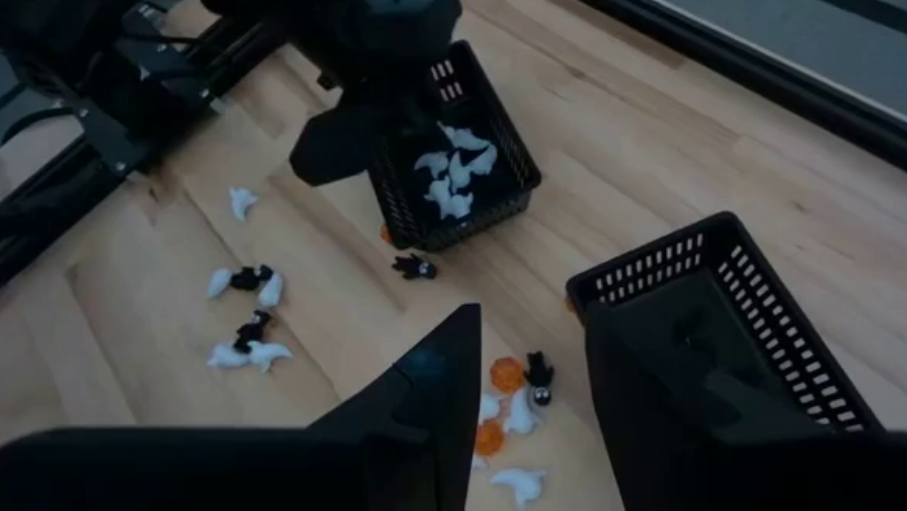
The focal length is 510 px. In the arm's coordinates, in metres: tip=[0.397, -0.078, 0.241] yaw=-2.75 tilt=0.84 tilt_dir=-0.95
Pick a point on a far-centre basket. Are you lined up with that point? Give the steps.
Far-centre basket: pixel (471, 107)
Spot straight below the gripper: (598, 426)
Error right in the image: about -0.085 m
Error up in the image: about 0.264 m
Image right, in the arm's axes = (cos(yaw), sin(yaw)) = (cos(-2.75), sin(-2.75)) = (-0.924, -0.382)
Image up, in the arm's axes = (-sin(yaw), cos(yaw)) = (0.382, -0.924)
Move = error right * image right + error up * image up = -0.085 * (-0.924, -0.382) + 0.264 * (0.382, -0.924) = (0.179, -0.211) m
Target = tip + move = (0.397, -0.078) + (0.179, -0.211) = (0.576, -0.289) m
Length of the move = sqrt(0.179^2 + (-0.211)^2) = 0.277 m
Lined up (within 0.02 m)? 0.277 >= 0.02, so no
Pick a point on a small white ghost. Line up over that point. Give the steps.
Small white ghost: pixel (519, 479)
Spot straight below the gripper: (598, 426)
Error right in the image: about -0.051 m
Error up in the image: about -0.031 m
Image right, in the arm's axes = (cos(yaw), sin(yaw)) = (cos(-2.75), sin(-2.75)) = (-0.924, -0.382)
Image up, in the arm's axes = (-sin(yaw), cos(yaw)) = (0.382, -0.924)
Move = error right * image right + error up * image up = -0.051 * (-0.924, -0.382) + (-0.031) * (0.382, -0.924) = (0.035, 0.048) m
Target = tip + move = (0.397, -0.078) + (0.035, 0.048) = (0.432, -0.030) m
Length of the move = sqrt(0.035^2 + 0.048^2) = 0.059 m
Lined up to begin with (within 0.02 m)? 0.059 >= 0.02, so no
